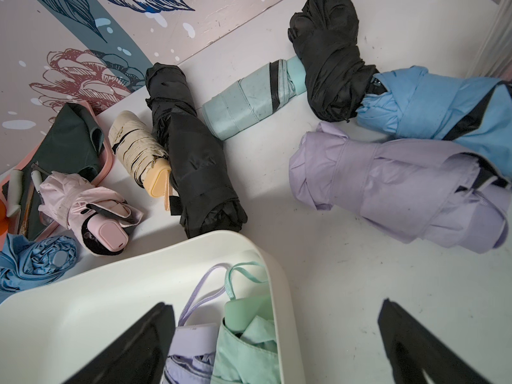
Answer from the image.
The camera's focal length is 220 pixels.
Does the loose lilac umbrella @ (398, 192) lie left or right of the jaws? right
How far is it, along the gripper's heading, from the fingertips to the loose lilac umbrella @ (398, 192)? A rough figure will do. 4 inches
